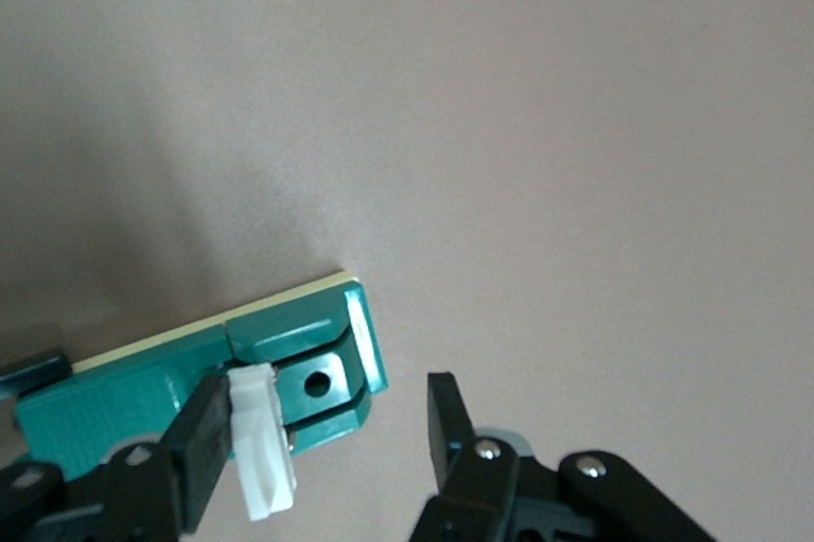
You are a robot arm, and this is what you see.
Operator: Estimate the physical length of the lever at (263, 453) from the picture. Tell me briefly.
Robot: About 3.8 cm.
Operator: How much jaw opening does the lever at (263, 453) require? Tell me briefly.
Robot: Maybe 1.5 cm.
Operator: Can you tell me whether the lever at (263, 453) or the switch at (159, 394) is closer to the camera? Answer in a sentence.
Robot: The nearer one is the lever.
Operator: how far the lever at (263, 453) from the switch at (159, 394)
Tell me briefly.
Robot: ~5.8 cm
